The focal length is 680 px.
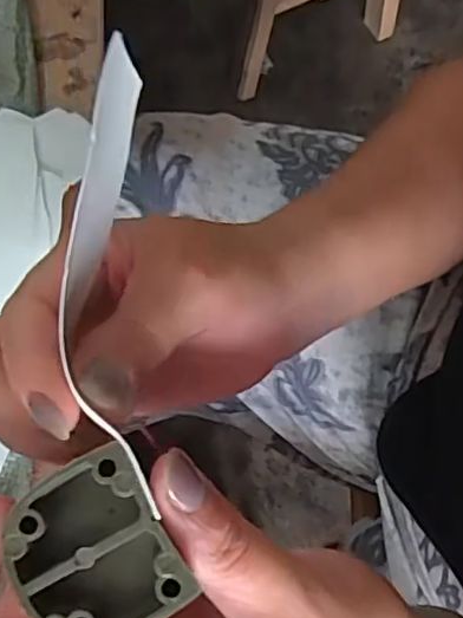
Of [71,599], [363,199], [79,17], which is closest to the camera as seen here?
[71,599]

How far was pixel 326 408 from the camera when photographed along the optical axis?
1.595 feet

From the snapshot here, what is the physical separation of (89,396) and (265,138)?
1.184 ft

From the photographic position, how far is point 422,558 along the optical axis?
40.0cm

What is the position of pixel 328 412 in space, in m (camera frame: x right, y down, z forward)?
(0.069, 0.074, 0.487)

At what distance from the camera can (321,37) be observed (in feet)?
3.75

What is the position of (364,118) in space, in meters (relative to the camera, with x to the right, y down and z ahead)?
(0.219, -0.315, 1.170)

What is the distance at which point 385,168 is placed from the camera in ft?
1.06

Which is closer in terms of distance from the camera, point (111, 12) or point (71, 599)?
point (71, 599)

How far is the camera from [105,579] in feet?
0.57

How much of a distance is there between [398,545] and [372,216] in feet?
0.76

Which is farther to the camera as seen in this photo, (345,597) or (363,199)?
(363,199)

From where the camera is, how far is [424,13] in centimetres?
123.8

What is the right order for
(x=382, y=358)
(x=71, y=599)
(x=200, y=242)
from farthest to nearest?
(x=382, y=358) → (x=200, y=242) → (x=71, y=599)

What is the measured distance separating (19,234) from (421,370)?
0.25m

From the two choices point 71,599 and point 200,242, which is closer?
point 71,599

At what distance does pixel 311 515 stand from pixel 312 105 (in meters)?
0.66

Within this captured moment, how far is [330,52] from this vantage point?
1.15m

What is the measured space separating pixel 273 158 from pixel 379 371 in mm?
163

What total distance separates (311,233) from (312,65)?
0.97 m

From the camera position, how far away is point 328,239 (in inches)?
10.76

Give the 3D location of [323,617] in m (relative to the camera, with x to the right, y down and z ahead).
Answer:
(0.025, 0.083, 0.182)

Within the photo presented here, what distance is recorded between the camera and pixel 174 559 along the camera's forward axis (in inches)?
6.51
